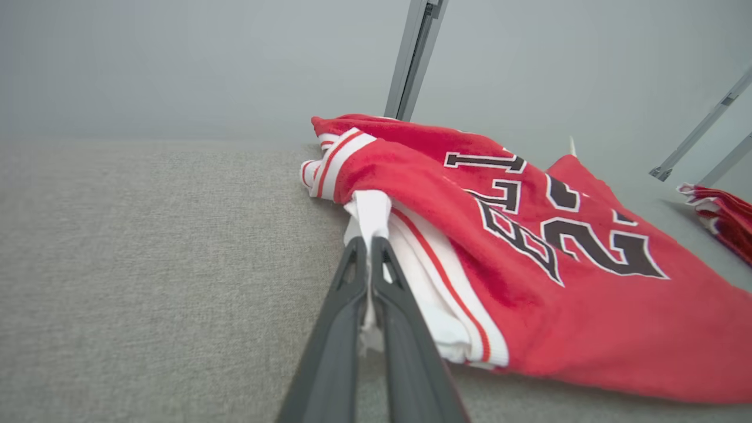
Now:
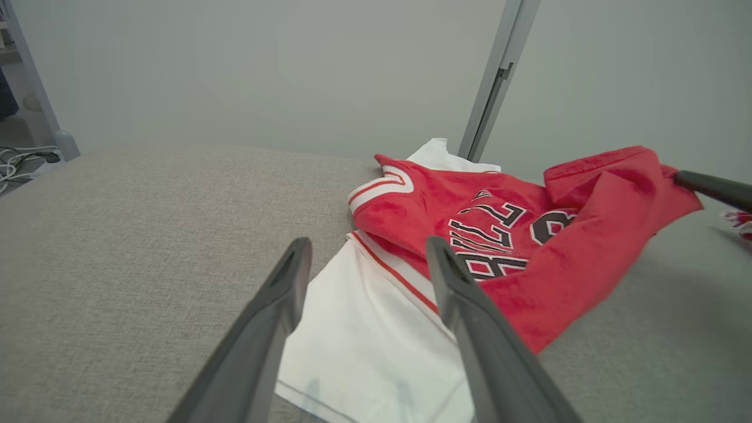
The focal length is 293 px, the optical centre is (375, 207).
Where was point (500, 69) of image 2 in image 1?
[429, 4]
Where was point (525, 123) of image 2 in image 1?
[458, 76]
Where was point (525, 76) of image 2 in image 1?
[458, 15]
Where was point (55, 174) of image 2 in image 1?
out of view
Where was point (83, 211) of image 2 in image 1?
out of view
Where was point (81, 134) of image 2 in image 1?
out of view
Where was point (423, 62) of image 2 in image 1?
out of view
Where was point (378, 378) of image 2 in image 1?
out of view
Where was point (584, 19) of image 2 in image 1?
out of view
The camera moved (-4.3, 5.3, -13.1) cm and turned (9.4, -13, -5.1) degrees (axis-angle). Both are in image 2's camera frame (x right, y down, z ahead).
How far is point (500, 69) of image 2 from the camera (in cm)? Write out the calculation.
Same point in image 1: (429, 4)
Lens distortion: small
Corrected for the turn = (429, 4) rotated by (-9.4, 13, 5.1) degrees = (509, 65)
Parallax in x = 509 − 500 = 9 px, too small to triangulate
Estimated depth ≈ 63.6 cm
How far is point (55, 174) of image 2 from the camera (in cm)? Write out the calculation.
Same point in image 1: out of view, so can't triangulate
Estimated depth ≈ 30.1 cm
